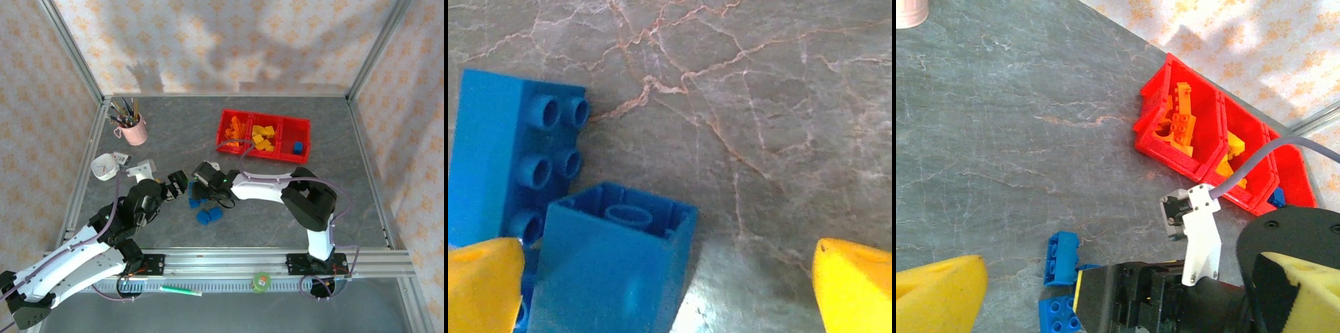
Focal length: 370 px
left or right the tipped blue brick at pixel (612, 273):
left
